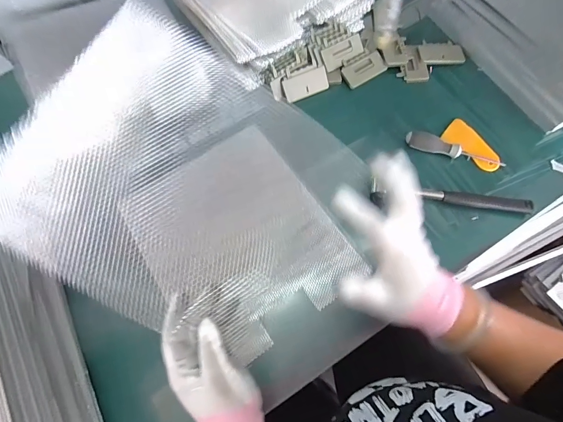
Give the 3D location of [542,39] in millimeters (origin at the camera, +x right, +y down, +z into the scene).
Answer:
(395, -259, 481)

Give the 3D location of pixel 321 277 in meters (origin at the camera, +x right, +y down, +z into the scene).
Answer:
(0.059, 0.097, 0.471)

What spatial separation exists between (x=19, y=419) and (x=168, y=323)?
0.176m

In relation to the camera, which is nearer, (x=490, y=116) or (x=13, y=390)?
(x=13, y=390)

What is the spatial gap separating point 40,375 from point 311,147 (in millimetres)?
493

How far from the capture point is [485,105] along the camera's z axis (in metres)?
0.626

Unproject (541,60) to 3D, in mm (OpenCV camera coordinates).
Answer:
(406, -235, 496)

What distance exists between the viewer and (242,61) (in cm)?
57.5

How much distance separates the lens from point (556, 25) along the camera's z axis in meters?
0.453

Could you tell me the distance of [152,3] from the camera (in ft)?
2.224

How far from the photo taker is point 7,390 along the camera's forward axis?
0.325 metres

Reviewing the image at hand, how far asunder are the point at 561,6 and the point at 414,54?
21.9 centimetres

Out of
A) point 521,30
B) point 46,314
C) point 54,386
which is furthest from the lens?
point 521,30

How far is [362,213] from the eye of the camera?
298 millimetres

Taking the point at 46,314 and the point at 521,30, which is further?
the point at 521,30

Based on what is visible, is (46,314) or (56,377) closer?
(56,377)

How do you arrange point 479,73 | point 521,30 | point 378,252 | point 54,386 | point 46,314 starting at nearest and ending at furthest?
point 378,252
point 54,386
point 46,314
point 521,30
point 479,73

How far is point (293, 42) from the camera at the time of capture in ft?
1.915

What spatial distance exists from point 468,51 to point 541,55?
140 millimetres

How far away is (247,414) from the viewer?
32.7cm

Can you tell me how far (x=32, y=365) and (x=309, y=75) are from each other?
580 millimetres

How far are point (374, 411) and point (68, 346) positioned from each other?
1.293 feet

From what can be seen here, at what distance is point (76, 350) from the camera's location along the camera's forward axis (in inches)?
17.36
